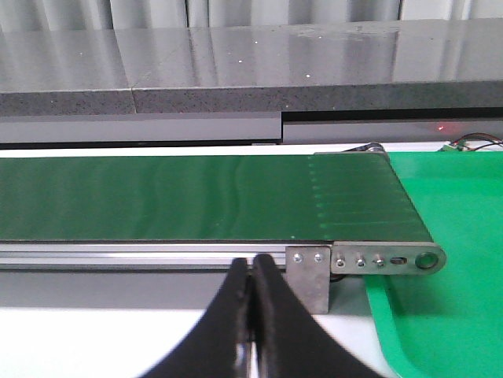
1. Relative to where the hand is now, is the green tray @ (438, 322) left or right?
Looks like right.
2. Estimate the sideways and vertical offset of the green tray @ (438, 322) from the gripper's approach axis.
You'd move 0.142 metres right and 0.138 metres down.
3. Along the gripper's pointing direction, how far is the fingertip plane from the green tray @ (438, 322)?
0.147 metres or so.
